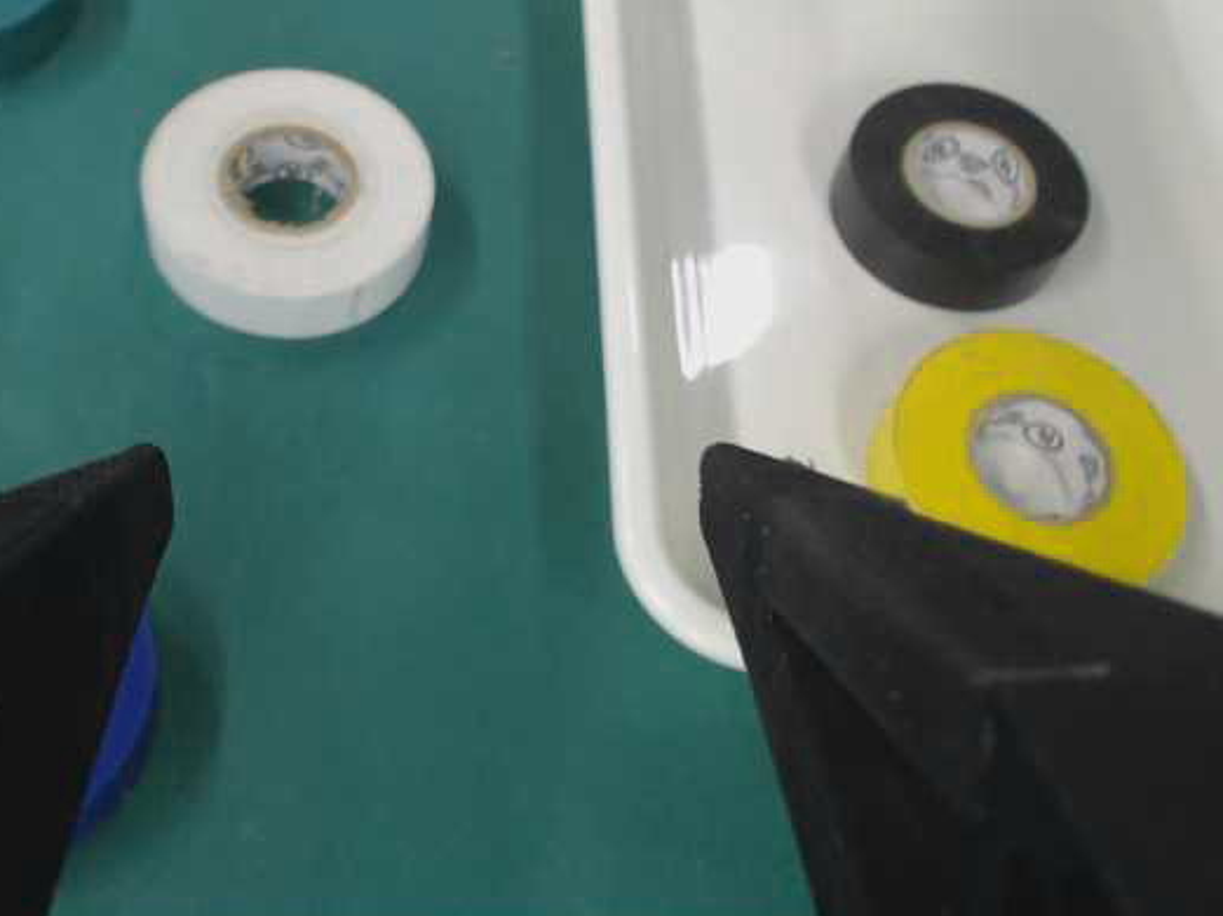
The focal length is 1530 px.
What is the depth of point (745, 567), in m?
0.139
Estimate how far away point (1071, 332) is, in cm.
41.5
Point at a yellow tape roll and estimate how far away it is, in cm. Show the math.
Location: (1017, 438)
Endpoints: (899, 397), (1186, 493)
Apparent size = √((1186 − 899)² + (493 − 397)²) = 303 px
Physical size ≈ 7.2 cm
Depth = focal length × physical size / apparent size = 1530 × 7.2 / 303 = 36.4 cm
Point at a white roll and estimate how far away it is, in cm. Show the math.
Location: (271, 278)
Endpoints: (144, 204), (433, 204)
Apparent size = 433 − 144 = 289 px
Physical size ≈ 7.4 cm
Depth = focal length × physical size / apparent size = 1530 × 7.4 / 289 = 39.2 cm
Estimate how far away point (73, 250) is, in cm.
39.7
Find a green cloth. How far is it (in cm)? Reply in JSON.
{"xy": [433, 724], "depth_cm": 34.1}
